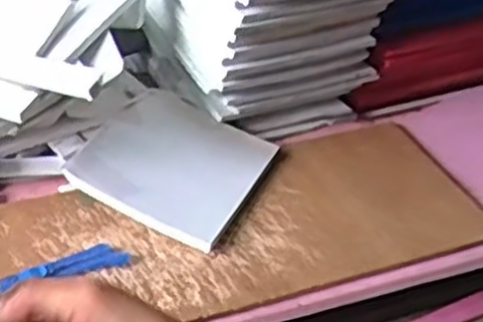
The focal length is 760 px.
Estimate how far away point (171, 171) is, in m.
0.87
